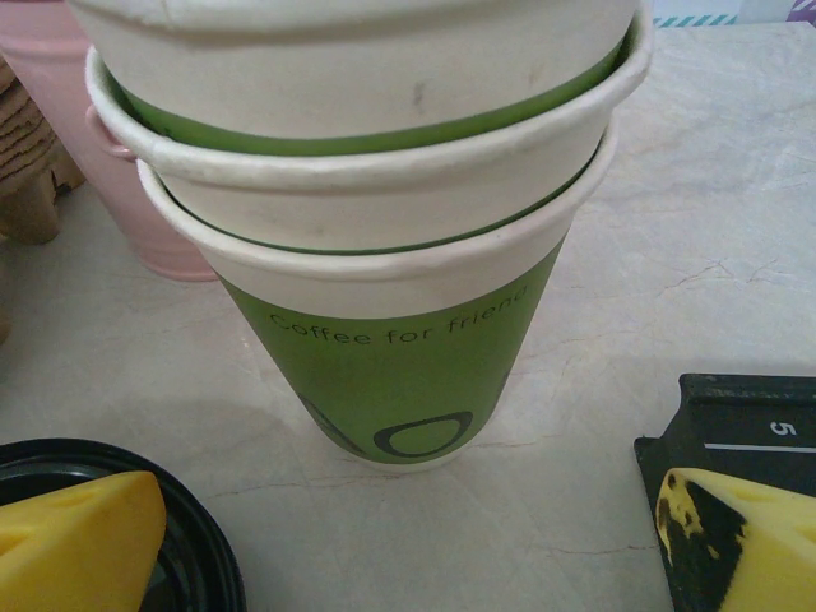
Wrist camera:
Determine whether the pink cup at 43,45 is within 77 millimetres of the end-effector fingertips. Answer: no
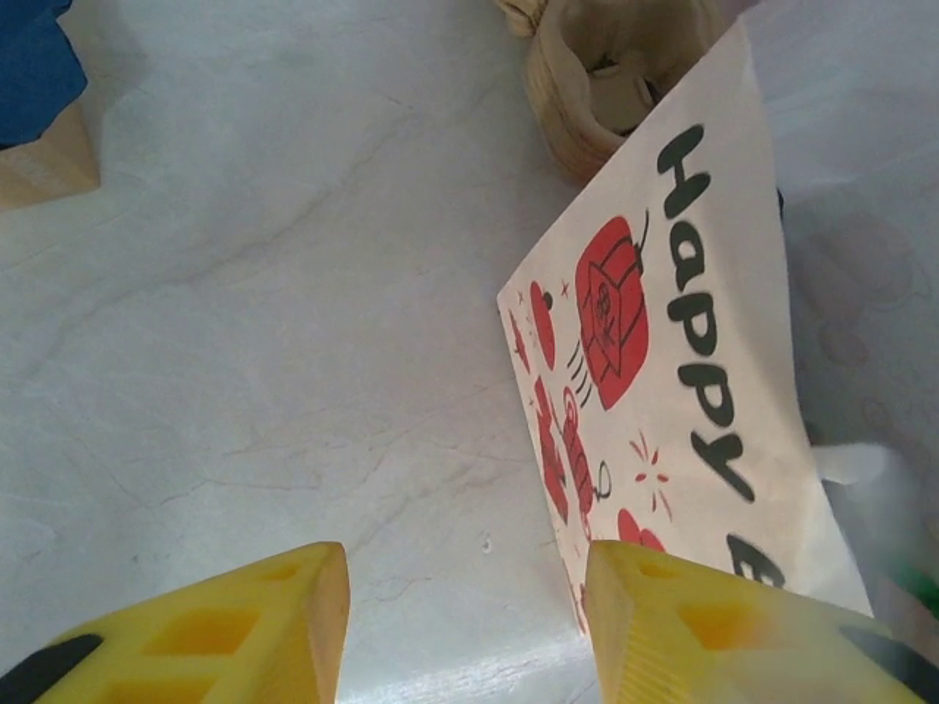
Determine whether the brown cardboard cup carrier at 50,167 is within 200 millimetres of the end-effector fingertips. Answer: no
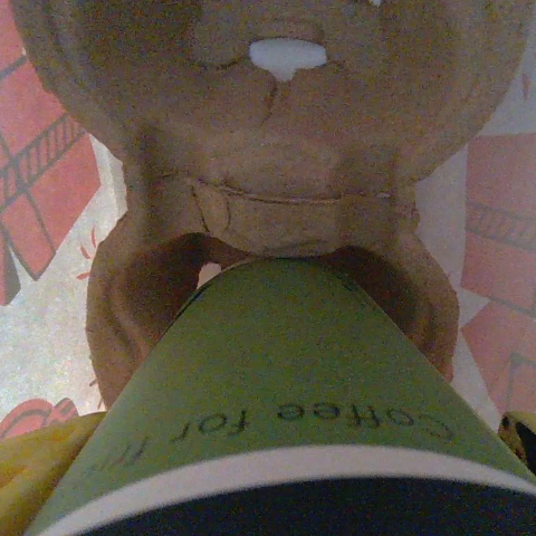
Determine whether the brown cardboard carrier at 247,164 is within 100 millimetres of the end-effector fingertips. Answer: yes
